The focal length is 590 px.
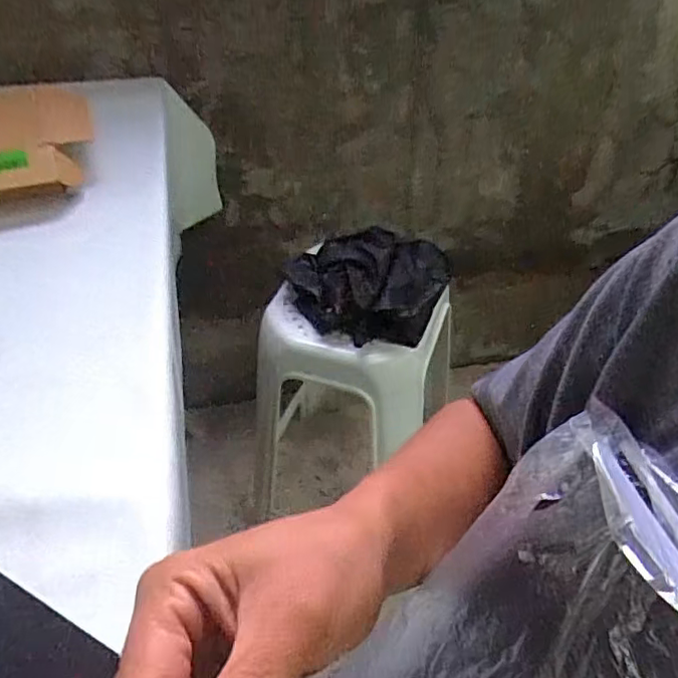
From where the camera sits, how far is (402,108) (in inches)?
48.99

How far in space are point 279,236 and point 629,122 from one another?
925 mm

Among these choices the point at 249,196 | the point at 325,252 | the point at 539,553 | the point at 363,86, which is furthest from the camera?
the point at 249,196

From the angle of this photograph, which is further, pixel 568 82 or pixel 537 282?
pixel 537 282

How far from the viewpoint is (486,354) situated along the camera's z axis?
1613mm

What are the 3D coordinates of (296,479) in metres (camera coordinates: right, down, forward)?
(-0.102, 0.343, 1.431)

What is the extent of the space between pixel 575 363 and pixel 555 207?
4.673 ft

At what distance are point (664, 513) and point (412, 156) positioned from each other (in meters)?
1.250

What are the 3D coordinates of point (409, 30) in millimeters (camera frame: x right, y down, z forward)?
(146, -633, 1229)

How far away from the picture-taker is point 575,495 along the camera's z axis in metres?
0.211

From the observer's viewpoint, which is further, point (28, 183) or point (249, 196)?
point (249, 196)

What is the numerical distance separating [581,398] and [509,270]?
1396mm

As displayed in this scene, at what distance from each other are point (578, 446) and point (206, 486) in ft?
4.101

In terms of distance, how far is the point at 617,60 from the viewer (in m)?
1.334

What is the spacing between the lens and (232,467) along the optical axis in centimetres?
140.0

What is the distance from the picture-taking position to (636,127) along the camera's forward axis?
1.484m

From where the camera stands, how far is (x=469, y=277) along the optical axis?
1.569 metres

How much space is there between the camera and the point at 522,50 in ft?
4.330

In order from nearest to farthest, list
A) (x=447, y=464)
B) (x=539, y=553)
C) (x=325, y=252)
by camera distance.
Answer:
(x=539, y=553) → (x=447, y=464) → (x=325, y=252)

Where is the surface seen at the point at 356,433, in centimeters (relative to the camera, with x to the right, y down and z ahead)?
(4.4, 24.0, 148.5)

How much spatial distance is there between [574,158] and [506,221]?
0.222 metres

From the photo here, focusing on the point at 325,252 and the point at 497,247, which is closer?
the point at 325,252

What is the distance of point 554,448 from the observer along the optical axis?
226mm
